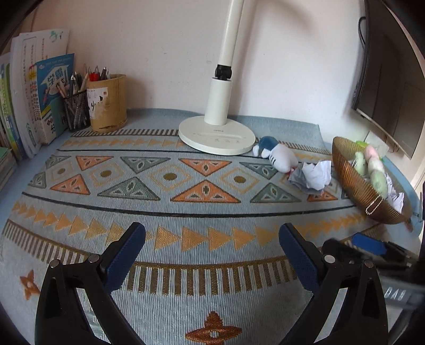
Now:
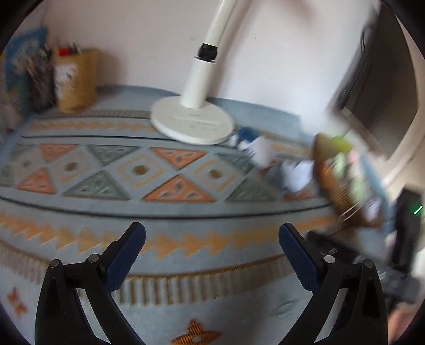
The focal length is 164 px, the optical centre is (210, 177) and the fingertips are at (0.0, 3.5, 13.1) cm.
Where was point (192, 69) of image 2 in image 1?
[212, 89]
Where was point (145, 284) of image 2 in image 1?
[167, 273]
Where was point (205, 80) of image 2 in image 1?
[224, 98]
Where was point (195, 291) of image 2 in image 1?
[217, 283]
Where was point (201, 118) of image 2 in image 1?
[224, 132]
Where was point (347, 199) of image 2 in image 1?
[369, 196]
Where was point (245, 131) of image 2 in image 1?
[265, 140]
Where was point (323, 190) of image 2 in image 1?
[347, 191]
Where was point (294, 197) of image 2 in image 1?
[317, 198]
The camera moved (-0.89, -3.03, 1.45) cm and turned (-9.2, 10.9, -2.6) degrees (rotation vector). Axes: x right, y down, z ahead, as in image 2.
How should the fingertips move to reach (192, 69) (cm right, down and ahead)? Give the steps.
Match in image 1: (212, 89)
Lens distortion: too large to triangulate
Depth ≈ 24.6 cm
Right of the camera ≈ -3.2 cm
Down from the camera ≈ -19.3 cm
Offset = (right, down, depth) - fingertips = (-3.2, -19.3, 24.6) - (0.0, 3.5, 13.1) = (-3.2, -22.8, 11.5) cm
Would closing now pinch that exact spot? no
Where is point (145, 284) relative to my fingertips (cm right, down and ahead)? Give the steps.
Match in image 1: (167, 273)
Lens distortion: too large to triangulate
Depth ≈ 11.3 cm
Right of the camera ≈ -5.7 cm
Down from the camera ≈ 9.4 cm
Offset = (right, down, depth) - fingertips = (-5.7, 9.4, 11.3) - (0.0, 3.5, 13.1) = (-5.7, 5.9, -1.8) cm
Would closing now pinch that exact spot? no
